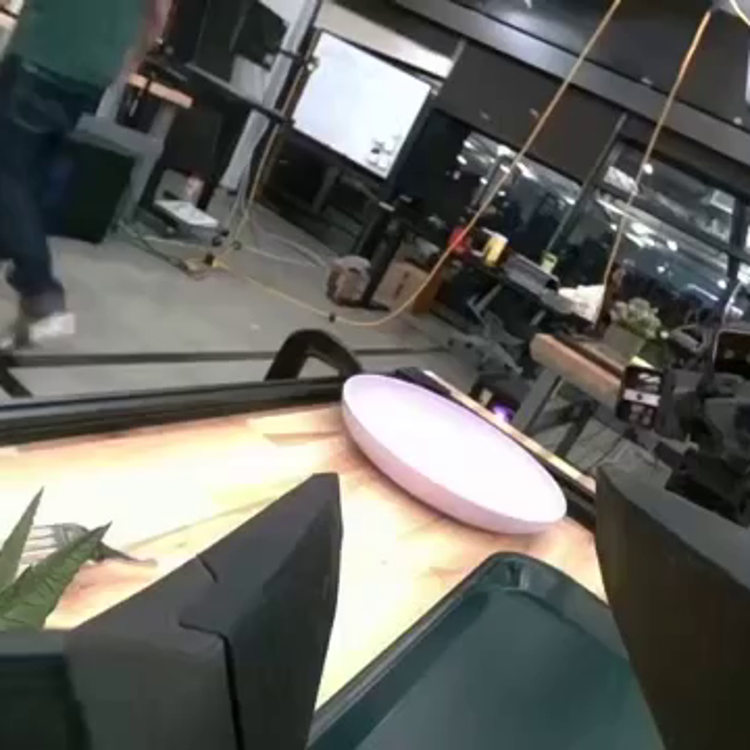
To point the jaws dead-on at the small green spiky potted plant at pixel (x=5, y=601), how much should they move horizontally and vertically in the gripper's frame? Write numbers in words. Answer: left by four inches, down by two inches
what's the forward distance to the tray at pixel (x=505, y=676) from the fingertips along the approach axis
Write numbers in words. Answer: nine inches
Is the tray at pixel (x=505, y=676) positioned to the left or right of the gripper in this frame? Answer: right
